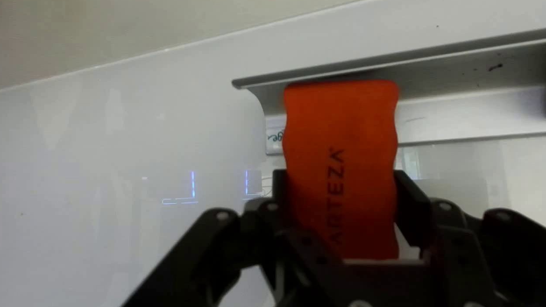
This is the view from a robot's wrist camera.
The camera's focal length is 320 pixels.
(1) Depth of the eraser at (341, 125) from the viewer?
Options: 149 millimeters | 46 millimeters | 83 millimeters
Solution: 149 millimeters
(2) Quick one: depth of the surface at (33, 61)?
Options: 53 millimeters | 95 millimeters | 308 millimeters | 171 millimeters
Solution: 308 millimeters
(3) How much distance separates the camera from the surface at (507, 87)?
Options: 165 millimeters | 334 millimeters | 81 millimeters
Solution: 165 millimeters
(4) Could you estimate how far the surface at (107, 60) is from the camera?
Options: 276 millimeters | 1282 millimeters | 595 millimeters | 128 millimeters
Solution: 276 millimeters
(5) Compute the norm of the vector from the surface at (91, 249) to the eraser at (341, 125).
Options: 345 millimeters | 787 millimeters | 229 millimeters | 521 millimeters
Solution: 229 millimeters
